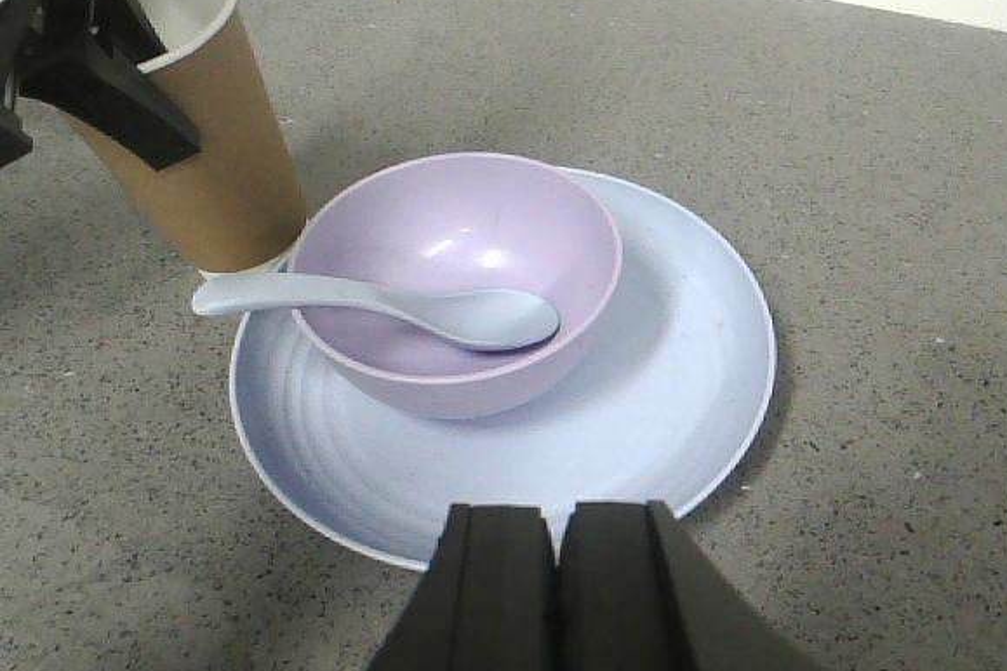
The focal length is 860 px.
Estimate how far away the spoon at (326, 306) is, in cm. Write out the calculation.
True size ≈ 14.8 cm
Edge pixels: (194, 297), (558, 324)
Size in pixels = √((558 − 194)² + (324 − 297)²) = 365 px
Distance = focal length × true size / size in pixels = 860 × 14.8 / 365 = 34.9 cm
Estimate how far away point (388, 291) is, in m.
0.35
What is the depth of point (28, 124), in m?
0.52
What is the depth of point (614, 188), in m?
0.42
